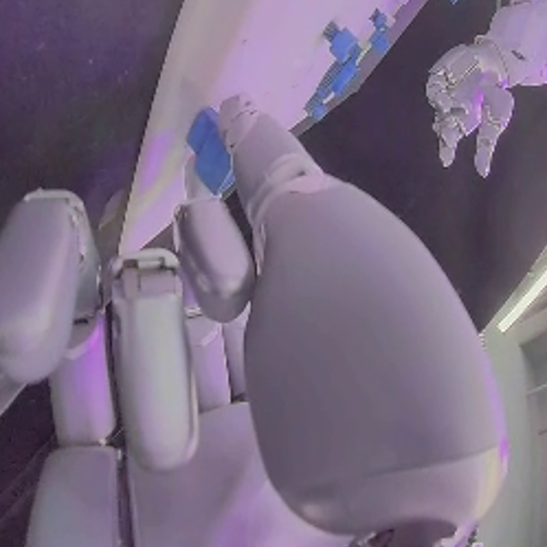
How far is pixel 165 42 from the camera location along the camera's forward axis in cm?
7.8

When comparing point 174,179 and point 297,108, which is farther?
point 297,108

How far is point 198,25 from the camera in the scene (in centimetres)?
7.4

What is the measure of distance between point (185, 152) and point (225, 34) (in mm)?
72

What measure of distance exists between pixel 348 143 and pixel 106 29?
1118 mm

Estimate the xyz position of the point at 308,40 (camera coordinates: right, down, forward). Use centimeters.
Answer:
(1.7, -8.9, 12.3)

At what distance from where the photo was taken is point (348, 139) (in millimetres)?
1061

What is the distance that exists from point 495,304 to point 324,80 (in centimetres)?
135.6

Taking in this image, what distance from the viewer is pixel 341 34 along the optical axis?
0.12m

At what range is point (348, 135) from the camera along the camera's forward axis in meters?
1.05

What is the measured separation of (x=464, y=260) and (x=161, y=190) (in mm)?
1316

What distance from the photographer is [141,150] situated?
11.0 cm

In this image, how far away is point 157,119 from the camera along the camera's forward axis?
3.87 inches

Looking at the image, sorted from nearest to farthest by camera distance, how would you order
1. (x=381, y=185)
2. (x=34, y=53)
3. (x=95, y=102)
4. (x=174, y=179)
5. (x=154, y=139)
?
(x=34, y=53)
(x=95, y=102)
(x=154, y=139)
(x=174, y=179)
(x=381, y=185)

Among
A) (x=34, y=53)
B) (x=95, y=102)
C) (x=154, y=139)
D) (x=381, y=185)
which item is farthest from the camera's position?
(x=381, y=185)

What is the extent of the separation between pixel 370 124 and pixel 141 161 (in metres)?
1.08

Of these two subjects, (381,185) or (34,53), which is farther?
(381,185)

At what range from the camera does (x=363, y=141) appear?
1.05 meters

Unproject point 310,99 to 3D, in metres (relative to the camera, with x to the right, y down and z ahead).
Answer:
(0.039, -0.145, 0.285)

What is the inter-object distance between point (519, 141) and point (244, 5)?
4.523 feet

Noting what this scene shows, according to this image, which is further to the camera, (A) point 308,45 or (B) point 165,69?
(A) point 308,45

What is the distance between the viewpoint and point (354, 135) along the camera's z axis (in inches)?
41.45

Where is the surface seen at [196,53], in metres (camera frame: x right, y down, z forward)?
(-0.025, -0.055, 0.080)
